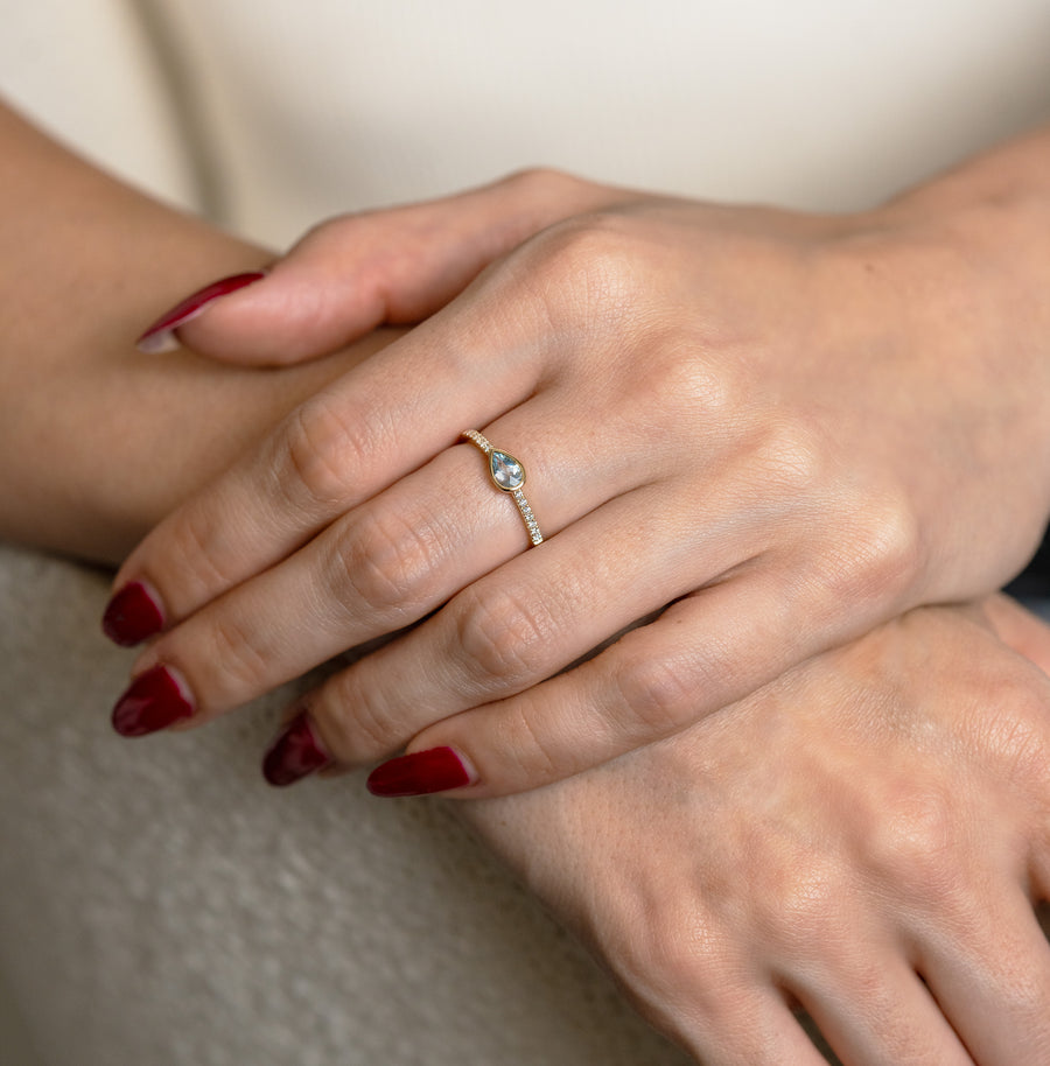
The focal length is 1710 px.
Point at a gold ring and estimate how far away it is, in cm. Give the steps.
Pixel: (508, 481)
Endpoints: (475, 429), (543, 541)
Apparent size = √((543 - 475)² + (541 - 429)²) = 131 px
Actual size ≈ 1.8 cm
Distance = focal length · actual size / apparent size = 1710 · 1.8 / 131 = 23.5 cm
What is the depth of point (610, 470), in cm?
23.2
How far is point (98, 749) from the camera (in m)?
0.268
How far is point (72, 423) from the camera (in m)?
0.270
